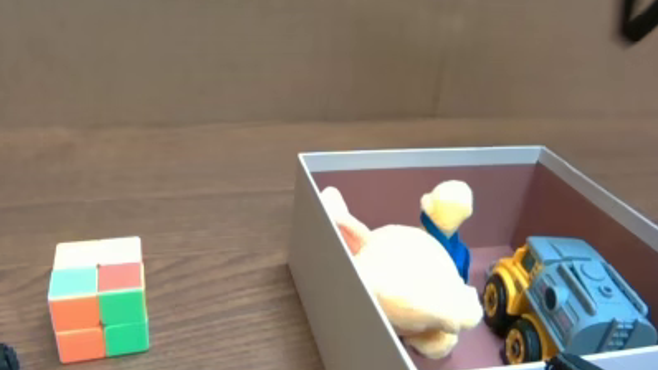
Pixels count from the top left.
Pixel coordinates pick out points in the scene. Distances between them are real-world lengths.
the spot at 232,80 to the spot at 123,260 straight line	334 millimetres
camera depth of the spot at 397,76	655 millimetres
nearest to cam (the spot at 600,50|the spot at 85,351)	the spot at 85,351
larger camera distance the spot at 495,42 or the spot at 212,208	the spot at 495,42
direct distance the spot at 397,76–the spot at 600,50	283 millimetres
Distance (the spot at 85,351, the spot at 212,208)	182 millimetres
